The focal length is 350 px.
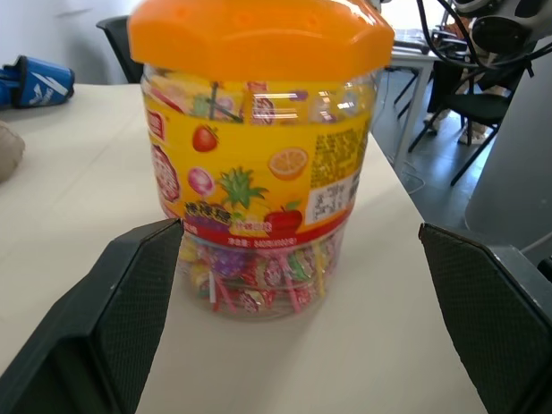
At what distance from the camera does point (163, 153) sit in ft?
0.605

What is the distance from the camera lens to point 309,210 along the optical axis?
0.607 ft

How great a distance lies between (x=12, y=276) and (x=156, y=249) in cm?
25.8

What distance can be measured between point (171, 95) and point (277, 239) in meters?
0.089

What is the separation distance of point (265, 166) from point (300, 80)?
0.136 ft

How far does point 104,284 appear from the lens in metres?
0.064

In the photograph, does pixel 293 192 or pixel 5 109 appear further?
pixel 5 109

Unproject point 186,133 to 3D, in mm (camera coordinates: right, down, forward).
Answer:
(-42, -34, 165)

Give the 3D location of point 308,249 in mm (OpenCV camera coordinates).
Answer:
(19, 25, 204)

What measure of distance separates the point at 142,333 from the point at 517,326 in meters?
0.072

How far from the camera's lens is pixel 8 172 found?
0.385m

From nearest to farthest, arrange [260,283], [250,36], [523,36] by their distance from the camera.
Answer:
1. [250,36]
2. [260,283]
3. [523,36]

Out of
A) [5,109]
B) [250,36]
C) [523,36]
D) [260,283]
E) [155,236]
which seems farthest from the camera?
[5,109]

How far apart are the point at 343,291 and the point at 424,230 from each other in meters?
0.173

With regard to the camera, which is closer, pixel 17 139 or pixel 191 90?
pixel 191 90

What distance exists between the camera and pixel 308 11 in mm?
144

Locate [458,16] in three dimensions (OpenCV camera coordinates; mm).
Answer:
(200, -210, 383)

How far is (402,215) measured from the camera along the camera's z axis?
0.347 meters

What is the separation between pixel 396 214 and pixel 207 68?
0.260 metres

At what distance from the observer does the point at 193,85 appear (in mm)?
152

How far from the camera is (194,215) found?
0.628 feet

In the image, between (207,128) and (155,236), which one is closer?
(155,236)

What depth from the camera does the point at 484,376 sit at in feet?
0.233
